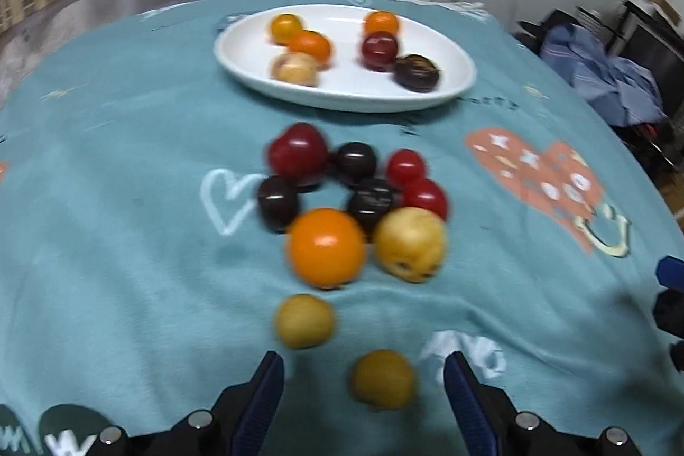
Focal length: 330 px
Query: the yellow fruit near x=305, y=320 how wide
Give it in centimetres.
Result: 2.7 centimetres
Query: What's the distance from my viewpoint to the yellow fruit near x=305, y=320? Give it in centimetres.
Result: 14.0 centimetres
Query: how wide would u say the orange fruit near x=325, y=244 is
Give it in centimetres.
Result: 3.7 centimetres
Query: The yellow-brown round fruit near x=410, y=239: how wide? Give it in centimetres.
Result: 3.7 centimetres
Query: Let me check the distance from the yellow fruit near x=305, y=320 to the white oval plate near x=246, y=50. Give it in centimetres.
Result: 29.1 centimetres
